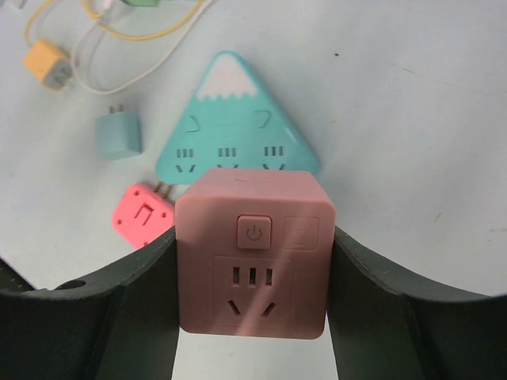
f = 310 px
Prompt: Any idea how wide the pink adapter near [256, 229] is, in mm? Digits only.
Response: 57

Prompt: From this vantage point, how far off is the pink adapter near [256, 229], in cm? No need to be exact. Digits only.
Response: 11

